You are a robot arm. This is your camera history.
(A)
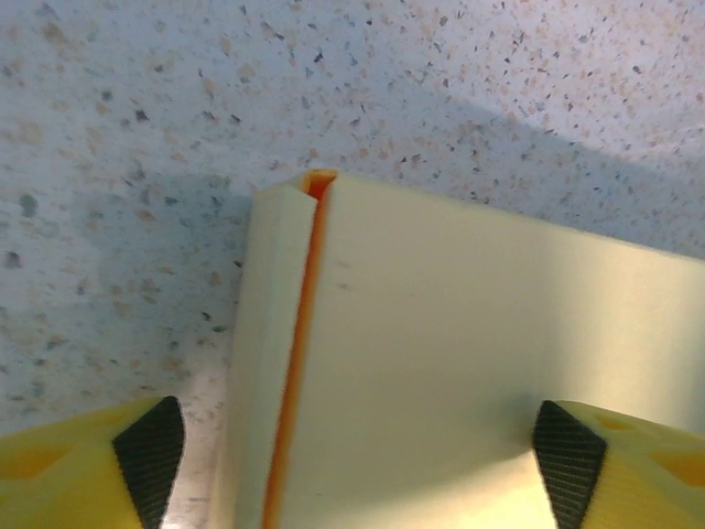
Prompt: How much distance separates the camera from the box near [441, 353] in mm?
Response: 83 millimetres from the camera.

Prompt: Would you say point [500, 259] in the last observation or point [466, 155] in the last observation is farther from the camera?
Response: My answer is point [466, 155] in the last observation.

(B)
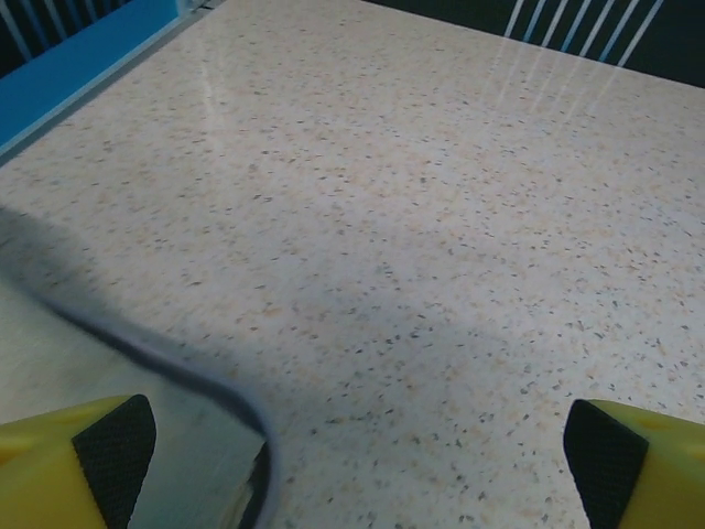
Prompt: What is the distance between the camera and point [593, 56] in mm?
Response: I'd estimate 408 millimetres.

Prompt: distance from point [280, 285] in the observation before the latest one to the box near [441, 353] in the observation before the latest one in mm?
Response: My estimate is 35 millimetres.

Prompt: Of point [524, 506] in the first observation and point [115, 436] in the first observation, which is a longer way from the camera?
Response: Point [524, 506] in the first observation is further away.

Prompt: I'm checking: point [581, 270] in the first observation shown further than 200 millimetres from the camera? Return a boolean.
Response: false

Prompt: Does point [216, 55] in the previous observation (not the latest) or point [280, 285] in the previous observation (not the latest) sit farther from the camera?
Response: Farther: point [216, 55] in the previous observation (not the latest)

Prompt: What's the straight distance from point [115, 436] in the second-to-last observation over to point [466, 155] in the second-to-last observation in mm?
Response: Somewhere around 113 millimetres.

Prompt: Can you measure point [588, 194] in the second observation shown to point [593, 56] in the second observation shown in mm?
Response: Looks like 215 millimetres.

